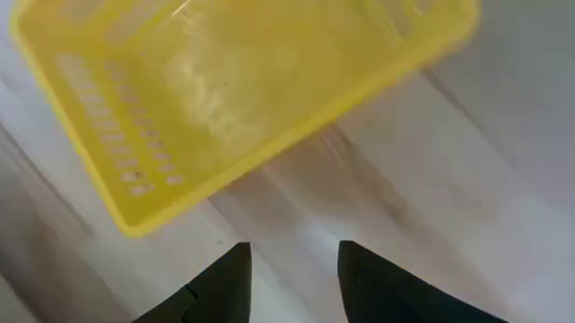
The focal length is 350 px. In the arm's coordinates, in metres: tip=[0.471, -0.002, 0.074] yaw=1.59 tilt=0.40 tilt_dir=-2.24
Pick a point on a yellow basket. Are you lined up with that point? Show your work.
Yellow basket: at (192, 84)
Spot straight below the gripper: (327, 219)
Error right in the picture ≈ -0.073 m
Error up in the picture ≈ 0.072 m
Picture right, in the arm's axes = (cos(yaw), sin(yaw)) = (cos(1.59), sin(1.59)) = (-0.019, 1.000)
Picture up, in the arm's axes = (-sin(yaw), cos(yaw)) = (-1.000, -0.019)
Move = error right × picture right + error up × picture up = -0.073 × (-0.019, 1.000) + 0.072 × (-1.000, -0.019) = (-0.071, -0.074) m
Goal = tip + move = (0.471, -0.002) + (-0.071, -0.074) = (0.400, -0.076) m
Distance to move = √((-0.071)² + (-0.074)²) = 0.103 m
Lined up (within 0.02 m)? 0.103 ≥ 0.02, so no
